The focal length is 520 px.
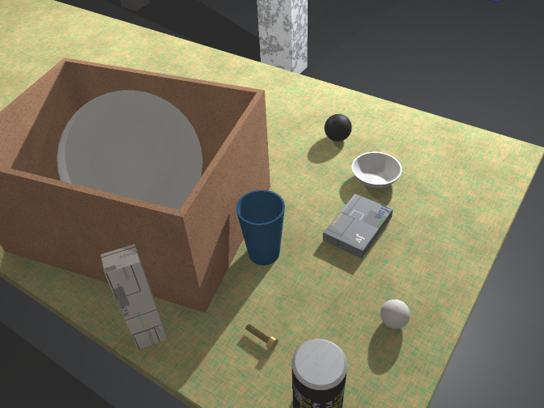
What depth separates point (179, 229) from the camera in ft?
2.254

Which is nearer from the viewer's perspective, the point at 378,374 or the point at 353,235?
the point at 378,374

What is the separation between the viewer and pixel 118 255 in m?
0.664

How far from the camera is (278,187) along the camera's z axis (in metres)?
1.015

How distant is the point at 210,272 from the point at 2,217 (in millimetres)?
354

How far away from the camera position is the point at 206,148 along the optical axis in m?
0.988

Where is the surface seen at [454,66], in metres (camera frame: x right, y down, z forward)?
(0.901, -0.678, 2.615)

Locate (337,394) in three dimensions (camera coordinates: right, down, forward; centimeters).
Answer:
(7.8, 22.8, 62.8)

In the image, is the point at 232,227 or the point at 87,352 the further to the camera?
the point at 87,352

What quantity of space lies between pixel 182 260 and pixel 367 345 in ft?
0.975

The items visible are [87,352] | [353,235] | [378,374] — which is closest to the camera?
[378,374]

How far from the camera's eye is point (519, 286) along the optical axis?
1.696 meters

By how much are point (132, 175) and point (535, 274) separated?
4.659 ft

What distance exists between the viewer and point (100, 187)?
83.2 cm

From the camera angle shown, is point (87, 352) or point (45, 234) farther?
point (87, 352)

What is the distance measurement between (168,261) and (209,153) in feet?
0.994

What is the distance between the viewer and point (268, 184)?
100.0 centimetres

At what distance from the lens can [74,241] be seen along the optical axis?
811mm

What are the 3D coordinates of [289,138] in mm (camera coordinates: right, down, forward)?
(37, -139, 1119)

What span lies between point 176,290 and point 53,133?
16.04 inches

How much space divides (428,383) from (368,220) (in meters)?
0.292

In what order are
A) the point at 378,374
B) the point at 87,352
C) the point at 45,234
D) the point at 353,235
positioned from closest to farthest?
the point at 378,374
the point at 45,234
the point at 353,235
the point at 87,352

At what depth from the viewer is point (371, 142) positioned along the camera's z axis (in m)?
1.100
